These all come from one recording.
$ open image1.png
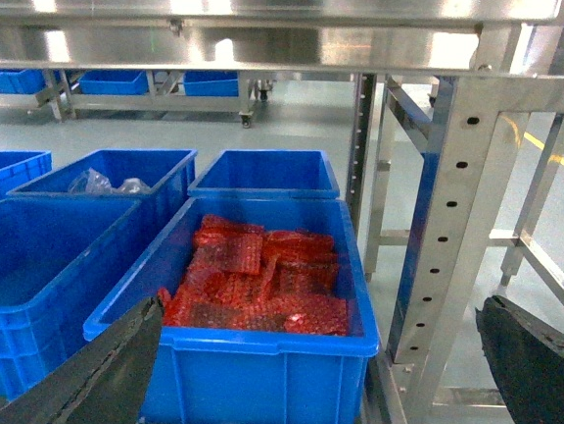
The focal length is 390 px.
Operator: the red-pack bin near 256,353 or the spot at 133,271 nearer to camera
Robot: The red-pack bin near 256,353.
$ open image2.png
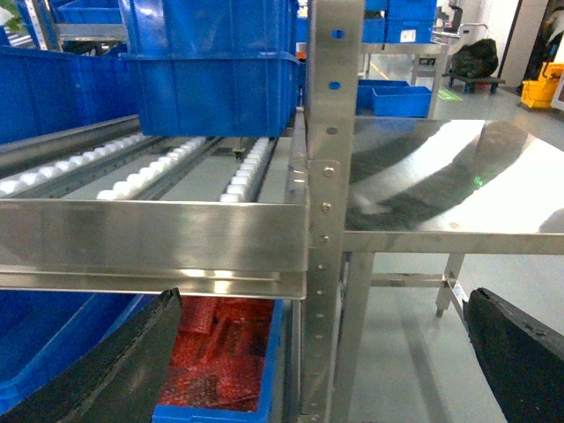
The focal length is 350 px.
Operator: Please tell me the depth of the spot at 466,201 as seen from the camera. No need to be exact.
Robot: About 60 cm.
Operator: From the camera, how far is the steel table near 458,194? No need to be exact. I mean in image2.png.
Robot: About 63 cm.
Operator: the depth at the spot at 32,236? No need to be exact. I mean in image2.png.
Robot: About 32 cm.
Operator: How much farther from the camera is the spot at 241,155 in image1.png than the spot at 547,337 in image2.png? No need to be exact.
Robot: 123 cm.
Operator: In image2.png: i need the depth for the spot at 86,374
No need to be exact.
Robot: About 7 cm.
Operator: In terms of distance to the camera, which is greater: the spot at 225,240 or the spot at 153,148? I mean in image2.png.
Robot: The spot at 153,148.
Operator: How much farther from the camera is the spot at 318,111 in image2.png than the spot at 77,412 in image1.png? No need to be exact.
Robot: 32 cm.
